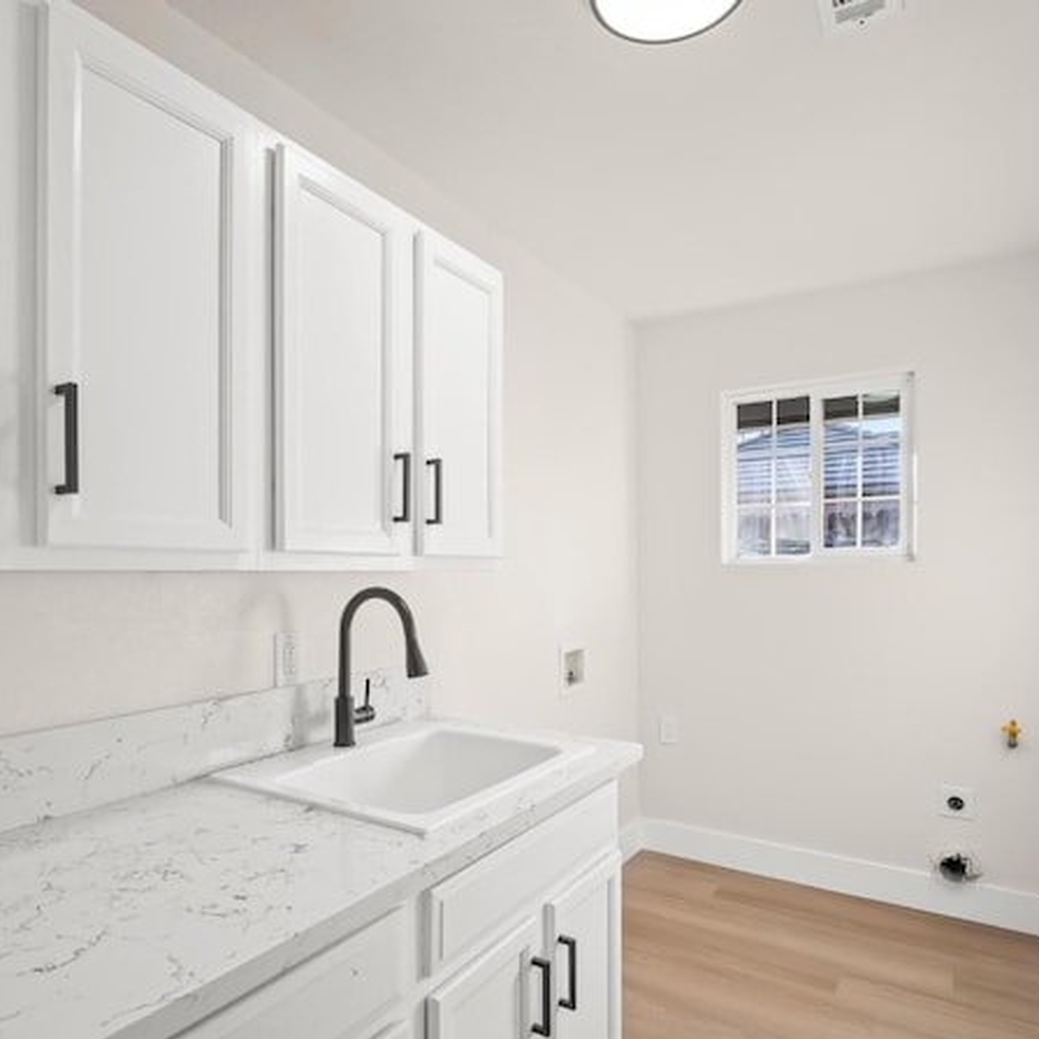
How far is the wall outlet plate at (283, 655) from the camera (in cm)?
175.7
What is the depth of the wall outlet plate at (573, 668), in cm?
304.7
